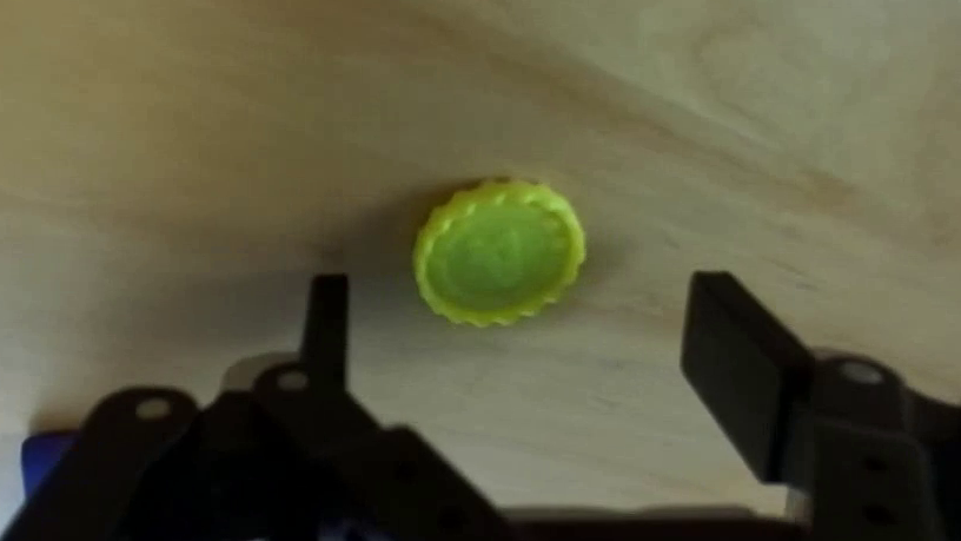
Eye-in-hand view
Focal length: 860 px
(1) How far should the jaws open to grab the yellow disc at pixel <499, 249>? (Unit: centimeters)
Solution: 3.1 centimeters
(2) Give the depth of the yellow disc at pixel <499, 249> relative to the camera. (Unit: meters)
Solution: 0.159 meters
